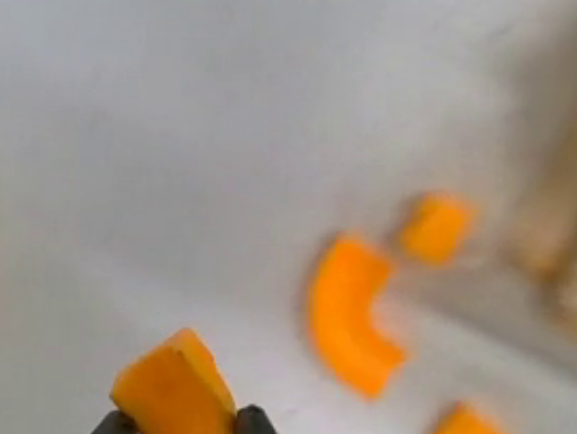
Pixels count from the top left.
Roughly how far is pixel (368, 73) from pixel (291, 296) in the actual scene in cm? Number only. Answer: 5.8
Please tell me the depth of pixel (291, 296) as seen from the camera. [cm] Number only. Answer: 22.0
In three-dimensional space, how far apart are pixel (443, 253) and pixel (541, 242) in cm? Number only. Answer: 3.0
How far from the camera would you say pixel (5, 249) is in cm? Number only. Answer: 22.2
Could you work out the distance between pixel (5, 249) and pixel (92, 319) in cm? Number only. Answer: 3.0
